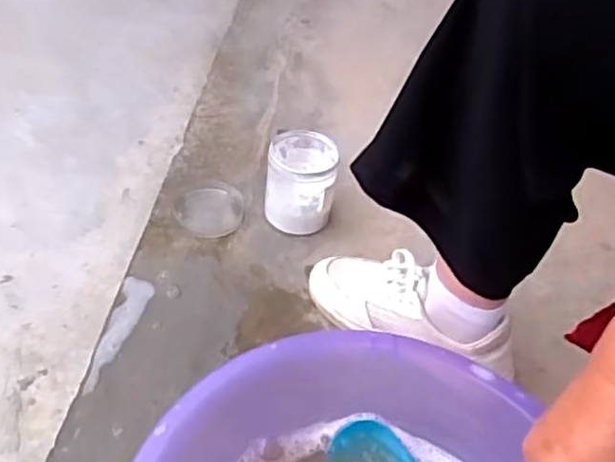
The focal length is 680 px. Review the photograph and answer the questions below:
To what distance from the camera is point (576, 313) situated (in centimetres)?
75.5

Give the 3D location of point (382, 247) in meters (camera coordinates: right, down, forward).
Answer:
(0.090, 0.018, 0.822)

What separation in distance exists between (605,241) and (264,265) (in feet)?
1.452

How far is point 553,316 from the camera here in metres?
0.748

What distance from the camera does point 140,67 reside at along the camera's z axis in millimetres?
1715

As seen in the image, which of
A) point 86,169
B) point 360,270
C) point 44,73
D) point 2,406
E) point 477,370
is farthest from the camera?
point 44,73

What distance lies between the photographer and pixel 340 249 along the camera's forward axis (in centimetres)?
81.0

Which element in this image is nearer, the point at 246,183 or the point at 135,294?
the point at 135,294

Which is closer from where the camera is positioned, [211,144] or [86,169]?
[211,144]

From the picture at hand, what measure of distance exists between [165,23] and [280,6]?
29.56 inches

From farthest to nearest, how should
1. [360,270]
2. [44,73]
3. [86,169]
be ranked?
[44,73], [86,169], [360,270]

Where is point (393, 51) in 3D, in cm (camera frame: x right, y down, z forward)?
(14.6, -30.6, 112.9)

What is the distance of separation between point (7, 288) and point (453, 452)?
2.775ft

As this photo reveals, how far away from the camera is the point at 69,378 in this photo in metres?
1.029

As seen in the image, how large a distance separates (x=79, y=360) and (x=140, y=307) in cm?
39.5

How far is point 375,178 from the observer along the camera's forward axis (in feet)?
1.793

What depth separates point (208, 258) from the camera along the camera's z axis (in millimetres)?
777

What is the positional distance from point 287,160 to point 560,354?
374 millimetres

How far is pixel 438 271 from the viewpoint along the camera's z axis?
620 millimetres

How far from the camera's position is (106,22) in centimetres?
189.3

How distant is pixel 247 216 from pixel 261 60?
39.0cm

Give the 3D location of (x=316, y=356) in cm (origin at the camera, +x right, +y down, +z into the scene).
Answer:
(0.6, 9.8, 54.7)

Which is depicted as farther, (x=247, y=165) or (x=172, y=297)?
(x=247, y=165)
